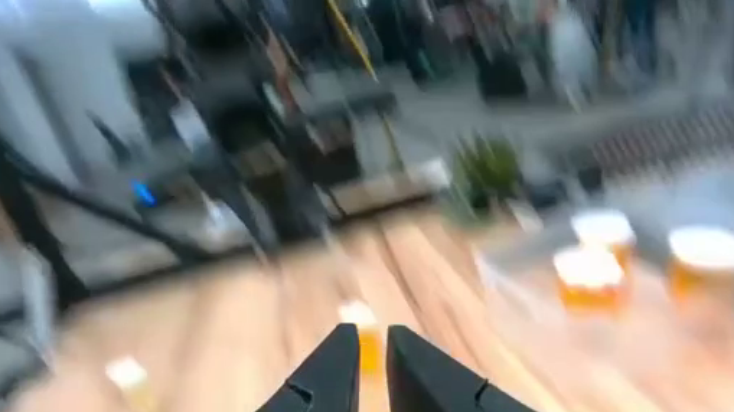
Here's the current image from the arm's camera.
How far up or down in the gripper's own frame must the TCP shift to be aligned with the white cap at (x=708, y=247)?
down: 5.9 cm

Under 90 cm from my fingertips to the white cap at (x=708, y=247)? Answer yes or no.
yes

